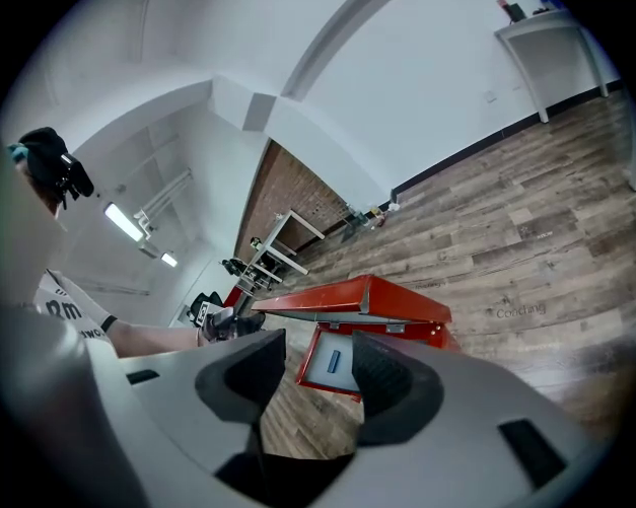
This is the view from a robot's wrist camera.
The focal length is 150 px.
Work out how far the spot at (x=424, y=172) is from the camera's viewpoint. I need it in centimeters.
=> around 116.8 cm
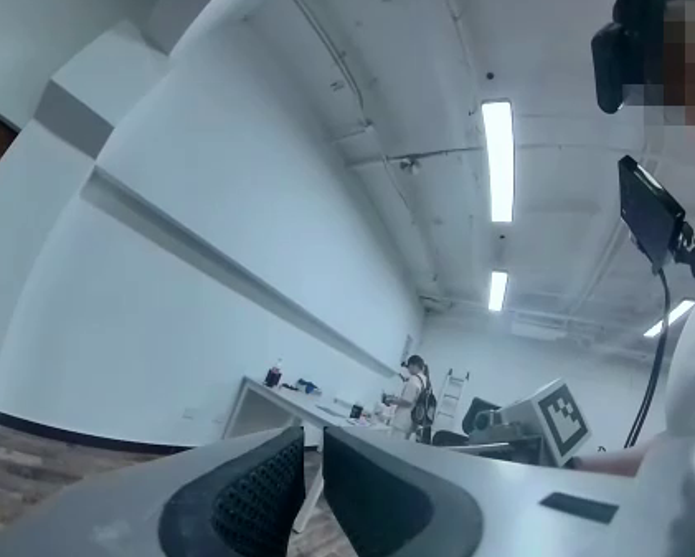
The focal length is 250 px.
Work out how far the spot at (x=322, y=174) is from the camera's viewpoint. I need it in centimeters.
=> around 226.7 cm
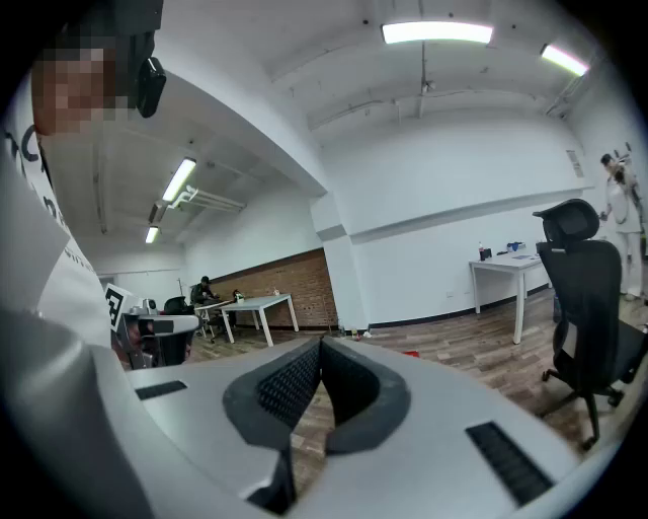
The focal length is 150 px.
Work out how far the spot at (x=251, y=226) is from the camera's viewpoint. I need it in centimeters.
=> around 298.0 cm
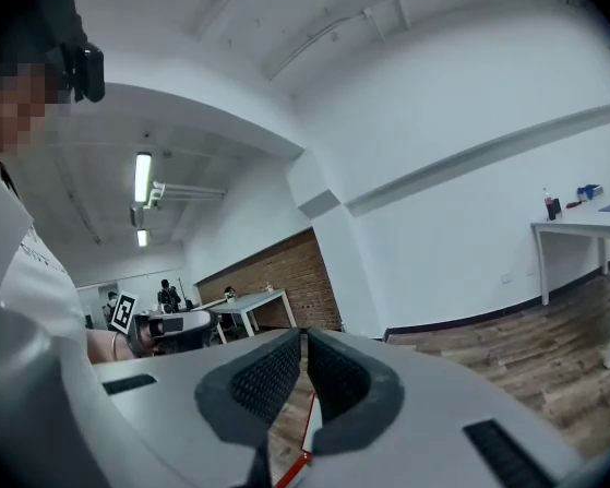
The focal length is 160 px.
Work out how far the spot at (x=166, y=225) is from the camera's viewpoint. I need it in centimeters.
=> around 384.8 cm
